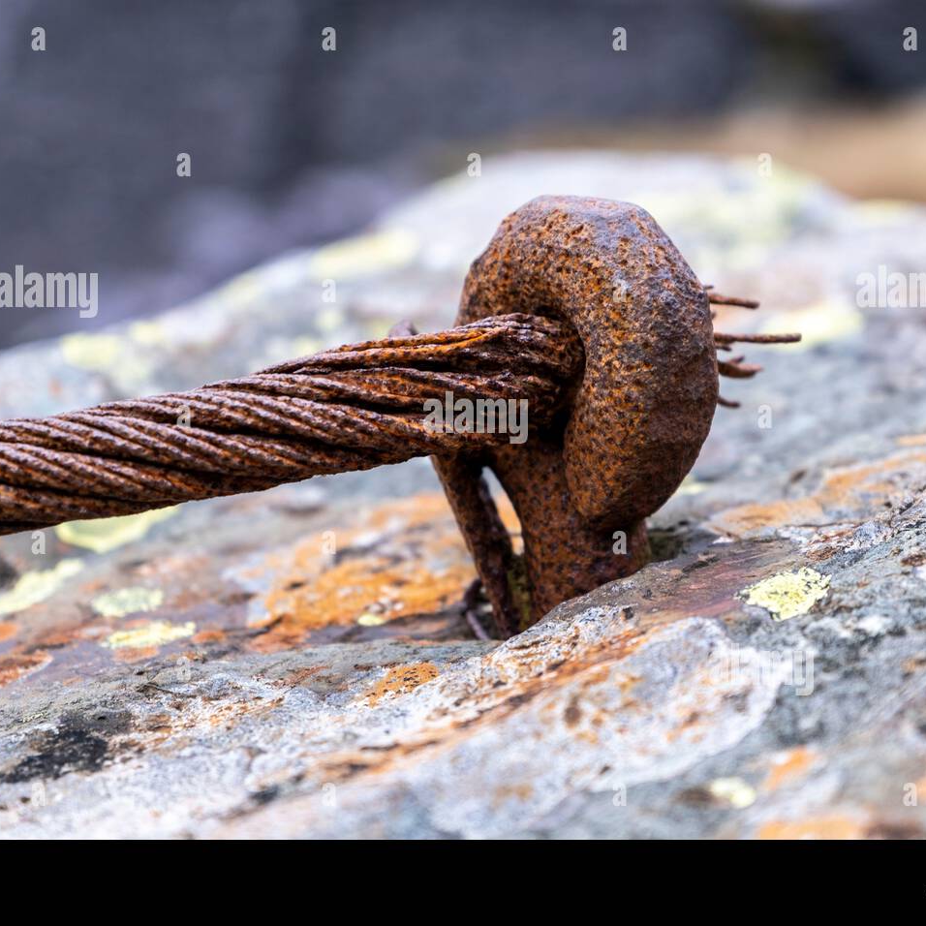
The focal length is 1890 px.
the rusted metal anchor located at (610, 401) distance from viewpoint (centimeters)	37
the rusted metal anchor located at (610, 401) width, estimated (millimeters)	54
